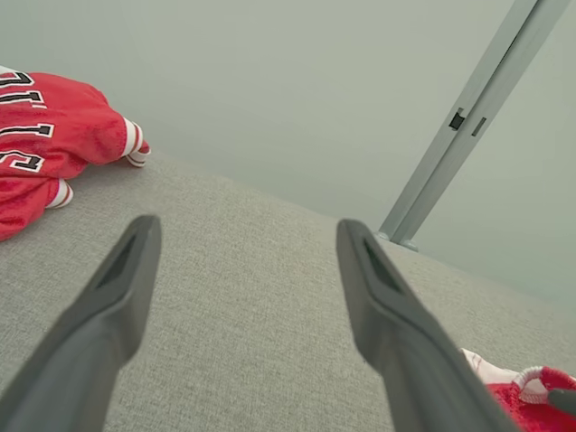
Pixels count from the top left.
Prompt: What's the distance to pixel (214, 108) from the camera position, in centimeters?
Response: 66.0cm

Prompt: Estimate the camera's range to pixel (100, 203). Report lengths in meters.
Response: 0.332m

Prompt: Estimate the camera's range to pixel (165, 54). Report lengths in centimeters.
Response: 60.9cm

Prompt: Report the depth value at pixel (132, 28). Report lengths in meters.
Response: 0.584m

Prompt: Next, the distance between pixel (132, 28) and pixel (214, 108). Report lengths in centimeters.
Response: 16.1cm

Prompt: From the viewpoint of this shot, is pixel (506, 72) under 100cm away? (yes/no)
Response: yes

